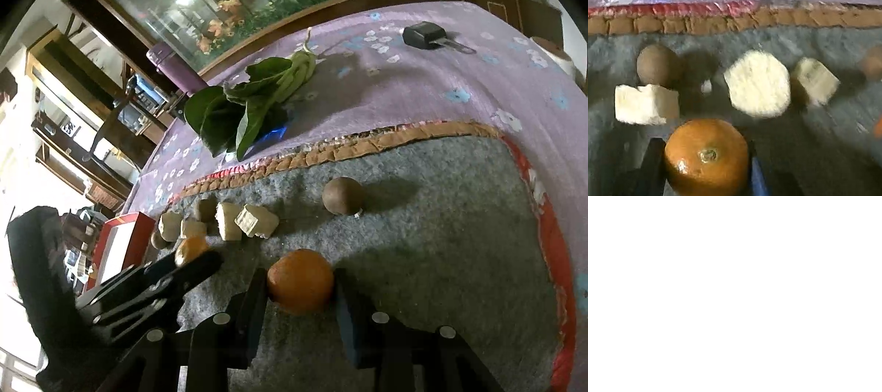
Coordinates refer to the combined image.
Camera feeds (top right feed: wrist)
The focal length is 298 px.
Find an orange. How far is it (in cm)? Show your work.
Pixel: (708, 167)
Edges: (664, 161), (749, 161)
Apparent span = 749 − 664 = 85 px
Actual span ≈ 3.1 cm
Depth = focal length × actual span / apparent span = 298 × 3.1 / 85 = 10.9 cm
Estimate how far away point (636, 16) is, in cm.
17.0
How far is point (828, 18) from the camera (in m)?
0.189
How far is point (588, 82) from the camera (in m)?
0.145
